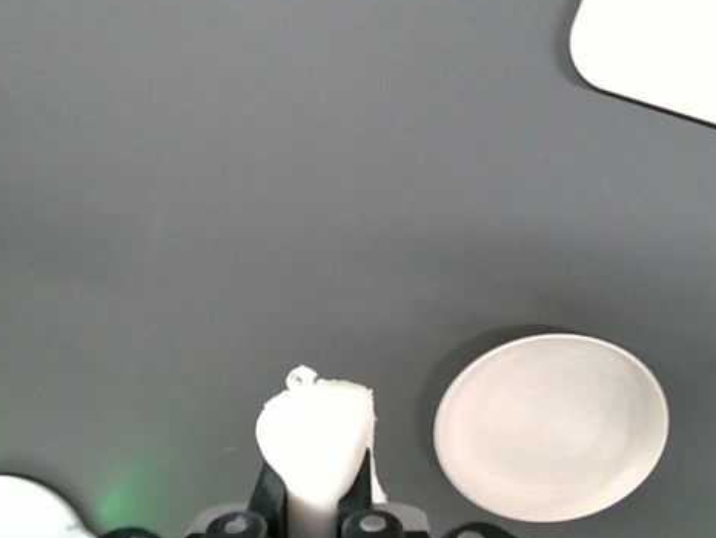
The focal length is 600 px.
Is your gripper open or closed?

It looks closed around a white object.

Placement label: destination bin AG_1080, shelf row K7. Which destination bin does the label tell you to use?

Bin AG_1080

Is pixel (x=692, y=171) at less than 23 cm from the camera? Return a boolean.

false

Does the round cream plate at (x=553, y=425) lie beyond 100 cm of the camera? Return a boolean.

false

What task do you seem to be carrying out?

I seem to be moving a white object over a grey surface, perhaps towards or away from a round dish.

Of the spot at (x=317, y=438) and pixel (x=698, y=457), which lies nearer to the camera?

the spot at (x=317, y=438)

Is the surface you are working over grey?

Yes, the surface is grey.

